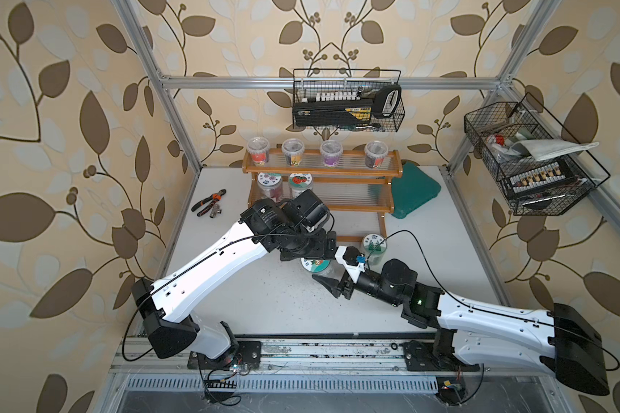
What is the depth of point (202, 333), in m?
0.51
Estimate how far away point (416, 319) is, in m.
0.56
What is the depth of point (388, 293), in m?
0.57
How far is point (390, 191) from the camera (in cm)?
92.0
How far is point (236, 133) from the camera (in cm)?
111.9
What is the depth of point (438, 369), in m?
0.73
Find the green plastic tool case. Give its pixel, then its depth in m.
(411, 189), 0.764 m
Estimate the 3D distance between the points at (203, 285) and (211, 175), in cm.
88.4
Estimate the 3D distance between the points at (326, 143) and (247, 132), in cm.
45.0
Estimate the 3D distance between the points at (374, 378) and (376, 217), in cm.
53.7
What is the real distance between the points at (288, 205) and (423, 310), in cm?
36.0
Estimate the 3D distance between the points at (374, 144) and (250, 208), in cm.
48.1
